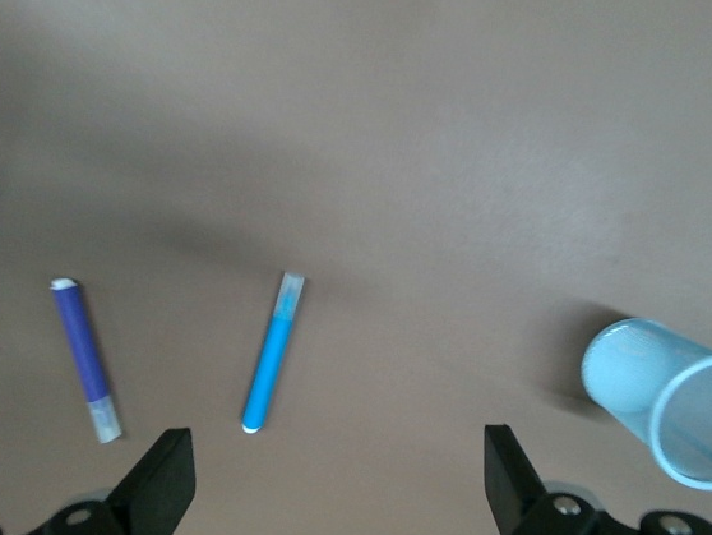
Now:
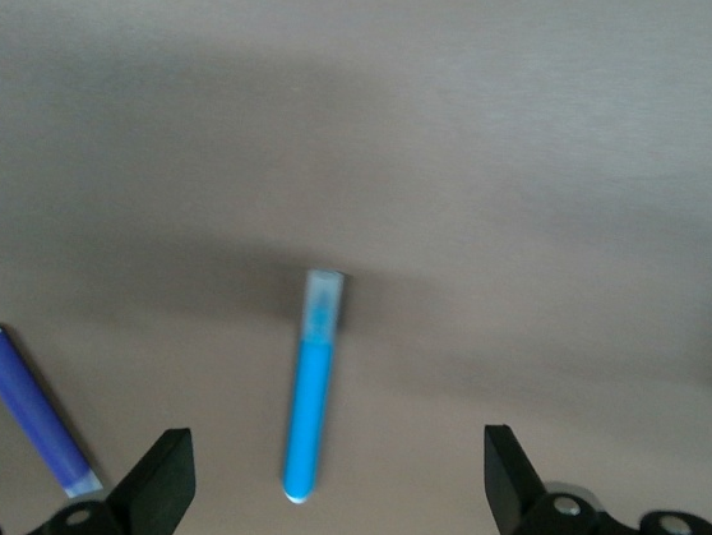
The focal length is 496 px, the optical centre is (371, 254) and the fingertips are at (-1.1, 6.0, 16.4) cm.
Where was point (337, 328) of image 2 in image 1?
[297, 310]
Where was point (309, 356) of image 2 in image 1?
[275, 327]
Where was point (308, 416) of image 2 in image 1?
[268, 366]
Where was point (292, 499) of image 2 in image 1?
[246, 429]
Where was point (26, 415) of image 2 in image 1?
[77, 345]
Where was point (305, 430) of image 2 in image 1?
[265, 376]
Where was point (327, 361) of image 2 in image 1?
[287, 332]
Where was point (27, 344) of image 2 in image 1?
[89, 296]
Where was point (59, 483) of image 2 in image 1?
[85, 399]
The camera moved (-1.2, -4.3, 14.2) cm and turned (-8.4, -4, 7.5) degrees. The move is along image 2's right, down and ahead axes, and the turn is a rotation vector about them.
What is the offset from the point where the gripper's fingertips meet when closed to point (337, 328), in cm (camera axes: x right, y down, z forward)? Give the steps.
Same point in image 1: (297, 310)
Lens distortion: small
Without the rotation = (297, 310) rotated by (8.4, 4, -7.5) degrees = (336, 244)
Disparity in y = 244 - 328 = -84 px
Pixels from centre = 244 - 254 = -10 px
Depth = (focal length * move down - pixels from centre * move ahead) / disparity = (496 * (-4.3) - (-10) * 14.2) / (-84) = (-2132.8 - (-142)) / (-84) = -1990.8 / (-84) = 23.7 cm
Right of the camera = (x - centre x) * depth / focal length = (337 - 371) * 23.7 / 496 = -1.6 cm
Down from the camera = (y - centre y) * depth / focal length = (328 - 254) * 23.7 / 496 = 3.5 cm
Offset = (right, down, depth) - fingertips = (-1.6, 3.5, 23.7) - (-1.1, 6.0, 16.4) = (-0.5, -2.5, 7.3) cm
If I closed now, would that point be between the fingertips? no
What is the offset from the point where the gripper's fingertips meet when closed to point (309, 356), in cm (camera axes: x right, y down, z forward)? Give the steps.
Same point in image 1: (275, 327)
Lens distortion: small
Without the rotation = (275, 327) rotated by (8.4, 4, -7.5) degrees = (317, 263)
Disparity in y = 263 - 356 = -93 px
Pixels from centre = 263 - 254 = 9 px
Depth = (focal length * move down - pixels from centre * move ahead) / disparity = (496 * (-4.3) - 9 * 14.2) / (-93) = (-2132.8 - 127.8) / (-93) = -2260.6 / (-93) = 24.3 cm
Right of the camera = (x - centre x) * depth / focal length = (309 - 371) * 24.3 / 496 = -3.0 cm
Down from the camera = (y - centre y) * depth / focal length = (356 - 254) * 24.3 / 496 = 5.0 cm
Offset = (right, down, depth) - fingertips = (-3.0, 5.0, 24.3) - (-1.1, 6.0, 16.4) = (-1.9, -1.0, 7.9) cm
If I closed now, would that point be between the fingertips? no
